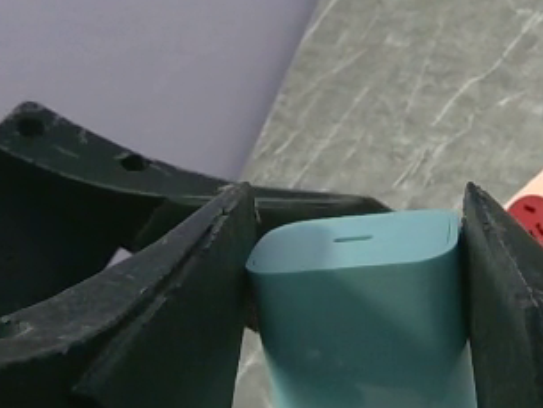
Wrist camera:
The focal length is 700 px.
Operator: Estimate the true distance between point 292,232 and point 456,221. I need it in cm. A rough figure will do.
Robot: Approximately 3 cm.
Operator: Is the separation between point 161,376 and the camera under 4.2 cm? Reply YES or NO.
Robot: NO.
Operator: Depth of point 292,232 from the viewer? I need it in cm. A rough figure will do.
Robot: Approximately 15 cm.
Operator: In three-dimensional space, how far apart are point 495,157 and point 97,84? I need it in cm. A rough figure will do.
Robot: Approximately 39 cm.
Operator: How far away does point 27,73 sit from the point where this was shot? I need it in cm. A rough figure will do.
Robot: Approximately 64 cm.
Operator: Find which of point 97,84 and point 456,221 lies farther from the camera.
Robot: Point 97,84.
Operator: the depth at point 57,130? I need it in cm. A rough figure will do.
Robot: Approximately 22 cm.
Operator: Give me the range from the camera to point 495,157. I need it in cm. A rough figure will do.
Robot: Approximately 44 cm.
